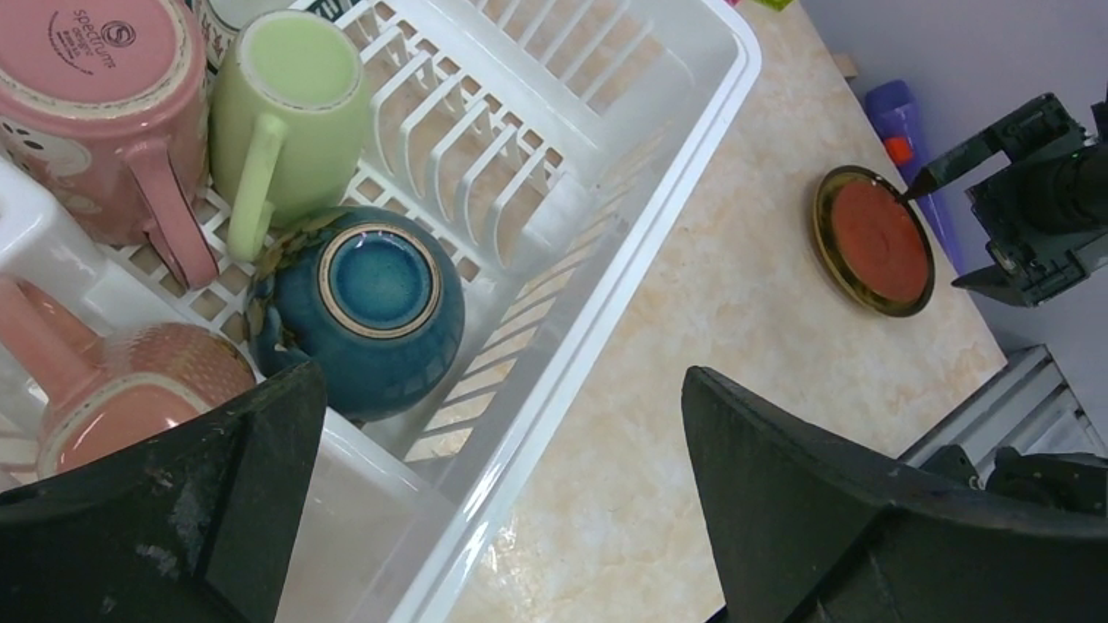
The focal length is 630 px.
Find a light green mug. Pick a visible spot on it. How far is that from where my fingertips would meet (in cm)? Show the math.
Where the fingertips would meet: at (498, 383), depth ≈ 14.9 cm
Light green mug: at (293, 119), depth ≈ 28.5 cm
Forward = object depth − fingertip depth = 28.5 − 14.9 = 13.6 cm
Right of the fingertips ≈ -9.3 cm
Down from the fingertips ≈ -10.2 cm
Straight-line distance = √(forward² + right² + down²) = √(13.6² + (-9.3)² + (-10.2)²) = 19.4 cm
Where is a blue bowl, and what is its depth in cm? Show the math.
Pixel: (357, 304)
Edge pixels: (262, 257), (453, 358)
Apparent size = √((453 − 262)² + (358 − 257)²) = 216 px
Real size ≈ 11.1 cm
Depth = focal length × real size / apparent size = 630 × 11.1 / 216 = 32.4 cm
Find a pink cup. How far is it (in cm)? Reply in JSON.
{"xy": [72, 31], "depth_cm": 24.5}
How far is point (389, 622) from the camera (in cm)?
20.7
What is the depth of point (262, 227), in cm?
32.5
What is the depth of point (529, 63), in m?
0.464
